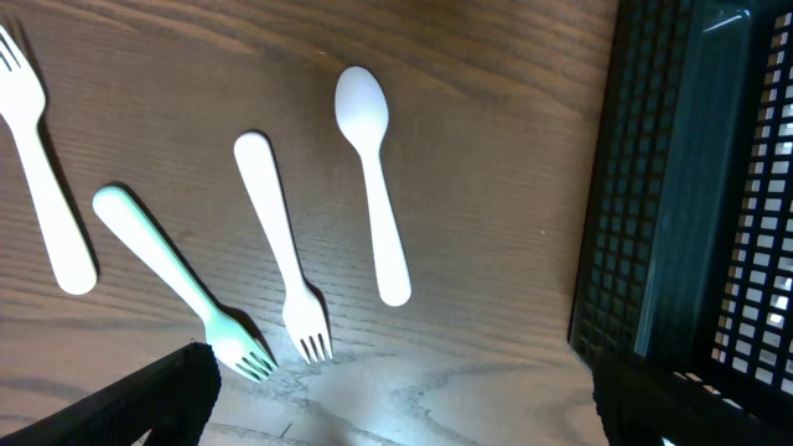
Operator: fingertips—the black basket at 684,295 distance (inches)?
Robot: 11.8 inches
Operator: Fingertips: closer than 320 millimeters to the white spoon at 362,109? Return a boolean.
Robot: True
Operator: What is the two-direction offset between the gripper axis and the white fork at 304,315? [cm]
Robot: 6.4 centimeters left, then 10.3 centimeters down
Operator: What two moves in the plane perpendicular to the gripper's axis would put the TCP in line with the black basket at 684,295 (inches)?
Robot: 8.5 inches right, then 4.3 inches down
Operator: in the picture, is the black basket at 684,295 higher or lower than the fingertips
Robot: Higher
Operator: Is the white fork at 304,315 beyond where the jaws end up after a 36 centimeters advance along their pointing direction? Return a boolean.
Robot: False
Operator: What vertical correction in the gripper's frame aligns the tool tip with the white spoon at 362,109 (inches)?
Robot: 0.9 inches up
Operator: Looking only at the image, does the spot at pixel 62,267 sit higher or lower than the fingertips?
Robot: Higher
